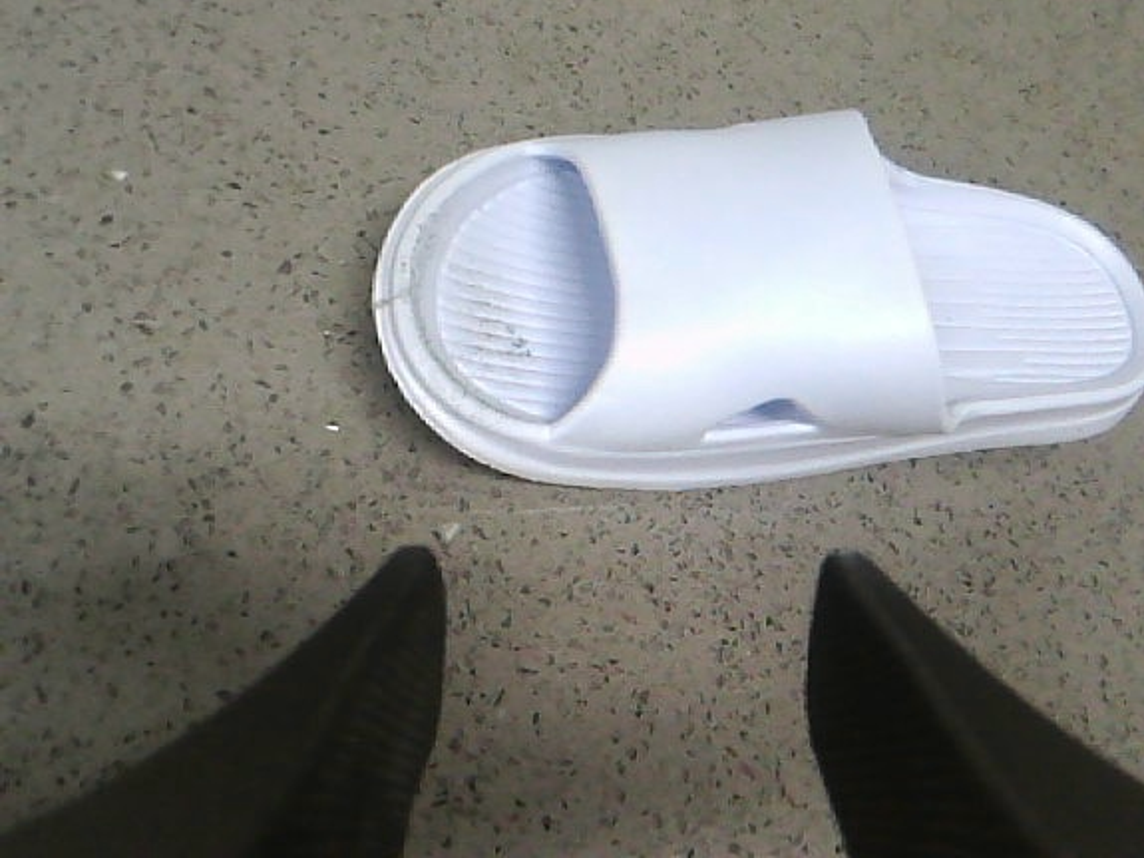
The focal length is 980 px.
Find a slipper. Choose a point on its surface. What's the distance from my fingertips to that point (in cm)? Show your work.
Where the fingertips would meet: at (634, 620), depth ≈ 11.6 cm
Slipper: at (759, 301), depth ≈ 22.7 cm
Forward = object depth − fingertip depth = 22.7 − 11.6 = 11.1 cm
Right of the fingertips ≈ 2.9 cm
Down from the fingertips ≈ -4.2 cm
Total distance = √(forward² + right² + down²) = √(11.1² + 2.9² + (-4.2)²) = 12.2 cm
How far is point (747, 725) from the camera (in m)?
0.23
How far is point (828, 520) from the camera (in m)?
0.27
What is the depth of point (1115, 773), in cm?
7.5
